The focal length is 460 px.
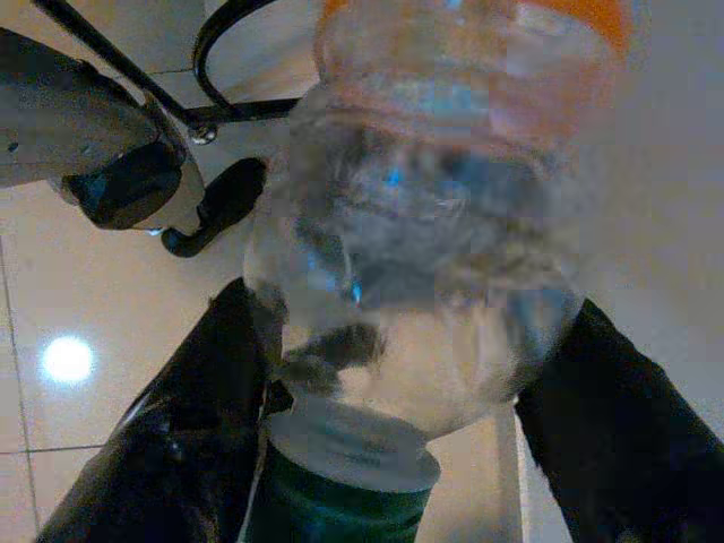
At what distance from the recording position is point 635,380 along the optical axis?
0.214ft

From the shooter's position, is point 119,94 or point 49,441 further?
point 49,441

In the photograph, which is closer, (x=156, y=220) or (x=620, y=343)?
(x=620, y=343)

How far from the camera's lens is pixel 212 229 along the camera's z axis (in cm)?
60.2

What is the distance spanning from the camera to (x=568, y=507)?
0.069 metres

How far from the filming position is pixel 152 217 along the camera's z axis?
378 millimetres

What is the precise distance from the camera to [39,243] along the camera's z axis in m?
0.621

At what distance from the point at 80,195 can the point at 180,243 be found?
0.958 feet

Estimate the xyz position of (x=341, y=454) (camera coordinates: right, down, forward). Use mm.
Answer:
(-3, 28, 69)

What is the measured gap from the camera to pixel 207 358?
67 millimetres

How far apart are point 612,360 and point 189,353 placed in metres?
0.063

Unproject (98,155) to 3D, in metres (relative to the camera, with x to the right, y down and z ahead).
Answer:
(-0.165, -0.070, 0.286)

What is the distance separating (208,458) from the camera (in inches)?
2.38

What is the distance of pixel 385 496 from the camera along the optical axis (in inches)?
2.70

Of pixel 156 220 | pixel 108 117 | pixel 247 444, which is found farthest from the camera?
pixel 156 220

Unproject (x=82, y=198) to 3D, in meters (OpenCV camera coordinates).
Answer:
(-0.188, -0.046, 0.306)

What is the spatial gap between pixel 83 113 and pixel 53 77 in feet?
0.073

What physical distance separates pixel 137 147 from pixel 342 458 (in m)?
0.312

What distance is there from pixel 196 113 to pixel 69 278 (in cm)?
30.9

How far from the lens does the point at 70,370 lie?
2.091 feet

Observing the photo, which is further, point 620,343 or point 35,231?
point 35,231

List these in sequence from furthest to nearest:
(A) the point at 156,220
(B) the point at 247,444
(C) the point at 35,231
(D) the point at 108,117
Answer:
(C) the point at 35,231
(A) the point at 156,220
(D) the point at 108,117
(B) the point at 247,444

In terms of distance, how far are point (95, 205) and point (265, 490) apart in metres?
0.298
